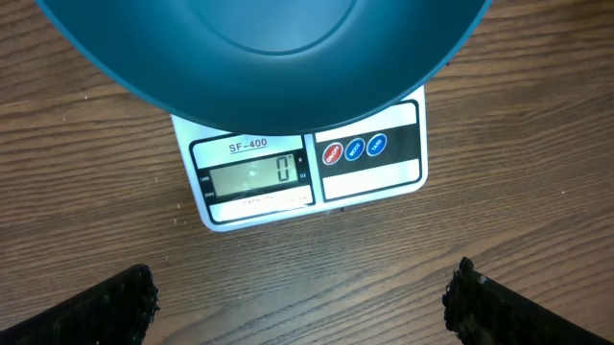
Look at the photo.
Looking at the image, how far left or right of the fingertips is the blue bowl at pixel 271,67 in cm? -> 1.9 centimetres left
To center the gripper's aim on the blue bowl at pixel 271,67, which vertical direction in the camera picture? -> up
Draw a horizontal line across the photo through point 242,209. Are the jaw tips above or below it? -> below
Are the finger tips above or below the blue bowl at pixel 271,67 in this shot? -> below
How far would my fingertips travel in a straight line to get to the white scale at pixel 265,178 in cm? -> ~10.8 centimetres
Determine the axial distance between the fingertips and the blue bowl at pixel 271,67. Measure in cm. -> ~10.8 centimetres
